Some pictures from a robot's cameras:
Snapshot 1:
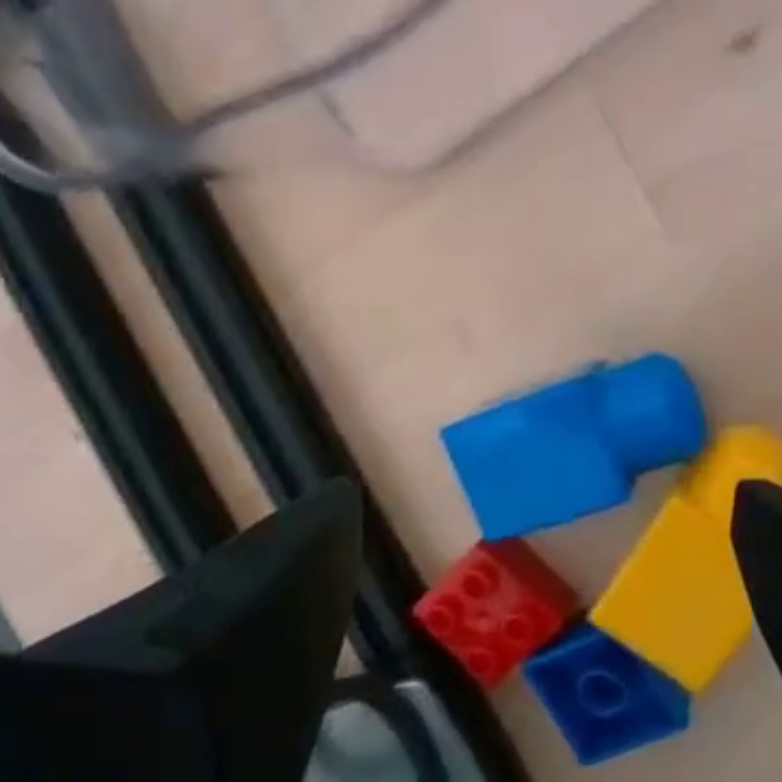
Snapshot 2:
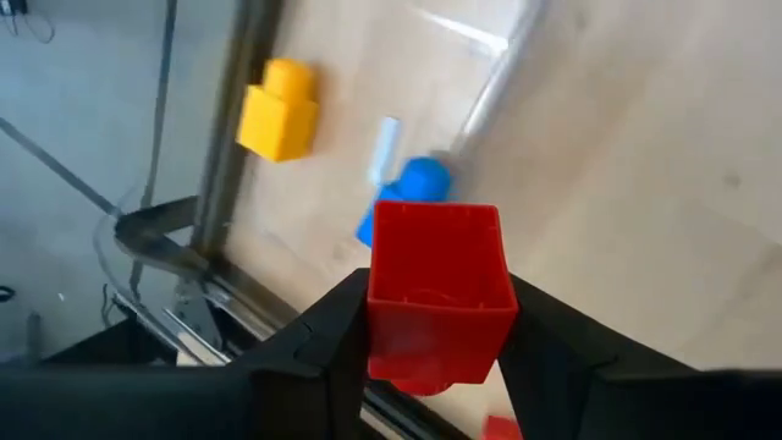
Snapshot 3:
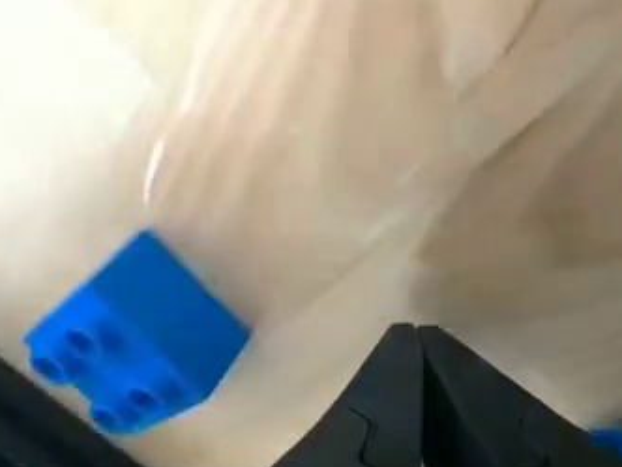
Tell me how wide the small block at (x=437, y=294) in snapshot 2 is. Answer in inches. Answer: 1.3 inches
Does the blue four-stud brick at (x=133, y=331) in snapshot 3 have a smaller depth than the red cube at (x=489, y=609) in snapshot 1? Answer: yes
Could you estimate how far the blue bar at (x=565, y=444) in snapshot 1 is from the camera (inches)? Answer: 6.5 inches
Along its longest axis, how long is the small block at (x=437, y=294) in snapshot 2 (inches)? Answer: 2.0 inches
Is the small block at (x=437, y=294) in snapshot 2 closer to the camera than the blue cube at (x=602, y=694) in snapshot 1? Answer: yes
